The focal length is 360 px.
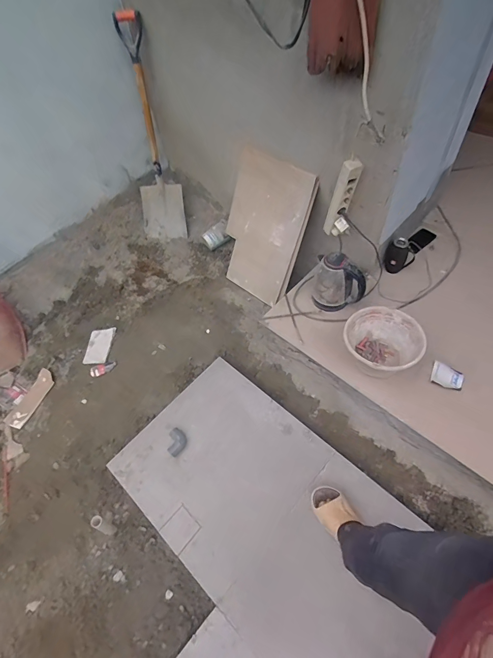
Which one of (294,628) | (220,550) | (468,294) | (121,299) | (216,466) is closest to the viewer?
(294,628)

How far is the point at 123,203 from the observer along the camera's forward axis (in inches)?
72.20

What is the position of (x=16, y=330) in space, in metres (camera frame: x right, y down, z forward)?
(-0.988, 0.008, 1.542)

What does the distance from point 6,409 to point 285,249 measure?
131.7 cm

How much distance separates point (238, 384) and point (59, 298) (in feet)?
3.355

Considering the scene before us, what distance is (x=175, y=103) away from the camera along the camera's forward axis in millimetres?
1497

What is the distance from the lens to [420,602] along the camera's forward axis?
2.149ft

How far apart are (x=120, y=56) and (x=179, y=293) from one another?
98.7 centimetres

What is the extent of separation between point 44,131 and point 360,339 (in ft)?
5.237

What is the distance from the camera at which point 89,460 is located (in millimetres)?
1330

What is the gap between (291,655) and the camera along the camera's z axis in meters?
0.971

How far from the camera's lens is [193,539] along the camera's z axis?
1136mm

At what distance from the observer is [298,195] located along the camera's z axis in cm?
136.9

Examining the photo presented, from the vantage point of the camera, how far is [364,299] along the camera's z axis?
4.704 ft

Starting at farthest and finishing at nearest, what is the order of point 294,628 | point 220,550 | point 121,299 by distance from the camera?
point 121,299 > point 220,550 > point 294,628

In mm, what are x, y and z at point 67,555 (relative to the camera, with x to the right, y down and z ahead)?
(-598, 754, 1197)

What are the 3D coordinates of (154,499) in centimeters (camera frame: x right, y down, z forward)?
(-30.8, 57.0, 120.0)

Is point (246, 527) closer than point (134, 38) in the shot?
Yes

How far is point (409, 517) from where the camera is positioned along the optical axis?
108.1 centimetres

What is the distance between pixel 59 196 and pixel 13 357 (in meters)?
0.773

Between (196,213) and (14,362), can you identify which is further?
(196,213)

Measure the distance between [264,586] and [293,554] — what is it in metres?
0.122
